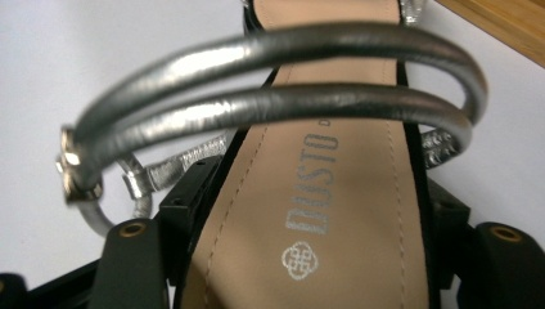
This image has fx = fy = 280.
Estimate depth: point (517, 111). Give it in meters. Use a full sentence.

Looking through the camera, point (517, 111) is about 0.123m away.

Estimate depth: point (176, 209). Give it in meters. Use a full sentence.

Looking through the camera, point (176, 209) is about 0.068m away.

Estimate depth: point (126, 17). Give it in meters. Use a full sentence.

Looking through the camera, point (126, 17) is about 0.185m away.

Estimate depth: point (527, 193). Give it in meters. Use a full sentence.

Looking through the camera, point (527, 193) is about 0.107m away.

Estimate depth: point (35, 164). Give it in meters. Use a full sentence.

Looking through the camera, point (35, 164) is about 0.138m away.

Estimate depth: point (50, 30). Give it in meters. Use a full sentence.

Looking through the camera, point (50, 30) is about 0.189m away.

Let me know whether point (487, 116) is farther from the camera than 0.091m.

yes

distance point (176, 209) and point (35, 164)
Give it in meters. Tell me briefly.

Straight-line distance, point (176, 209) to point (35, 164): 0.119m.

